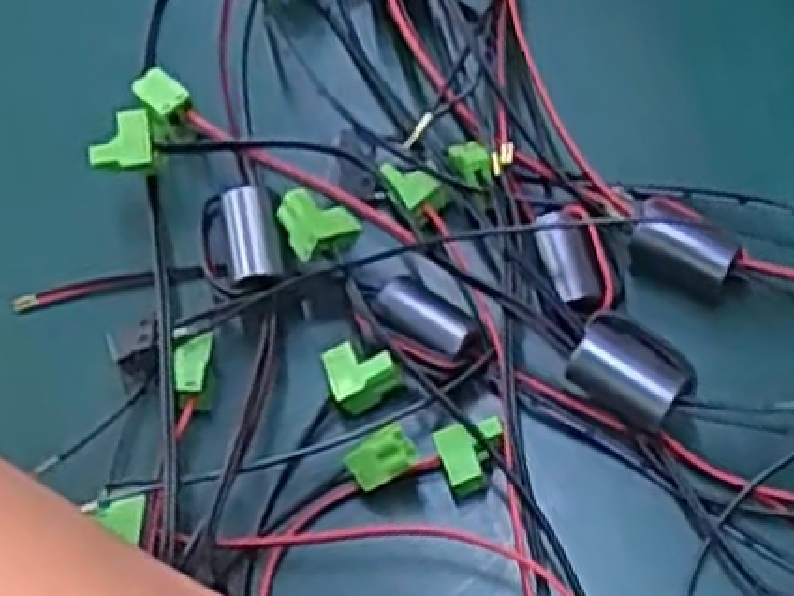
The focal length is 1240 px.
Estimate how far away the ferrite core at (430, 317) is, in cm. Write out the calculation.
Edge pixels: (377, 290), (473, 341)
True size ≈ 2.9 cm
Size in pixels = √((473 - 377)² + (341 - 290)²) = 109 px
Depth = focal length · true size / size in pixels = 1240 · 2.9 / 109 = 33.0 cm
